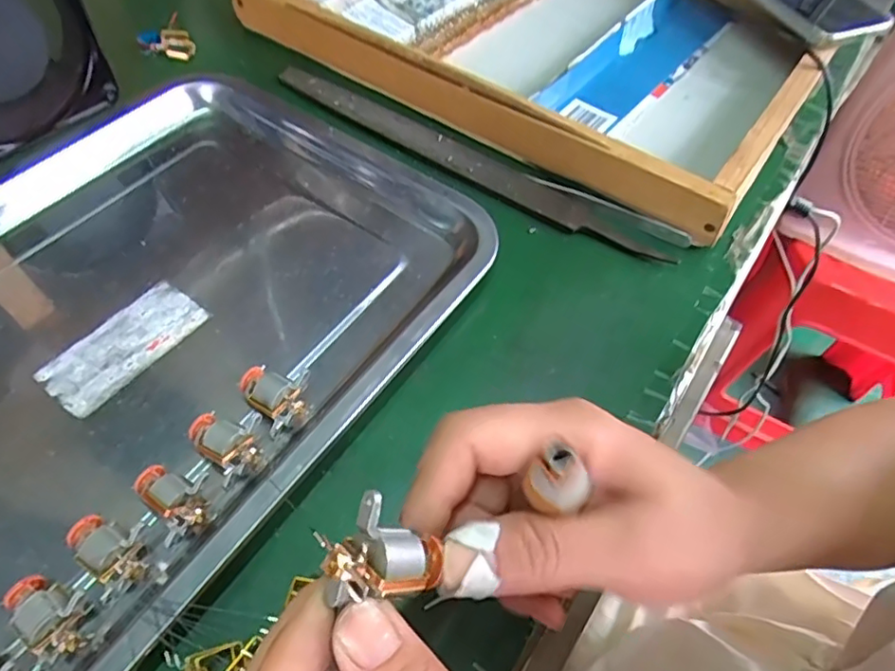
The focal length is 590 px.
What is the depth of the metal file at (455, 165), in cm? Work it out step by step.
Edges: (280, 72), (671, 262)
Actual size: about 28.6 cm
Apparent size = sqrt((671 - 280)^2 + (262 - 72)^2) = 435 px
Distance = focal length * actual size / apparent size = 590 * 28.6 / 435 = 38.8 cm
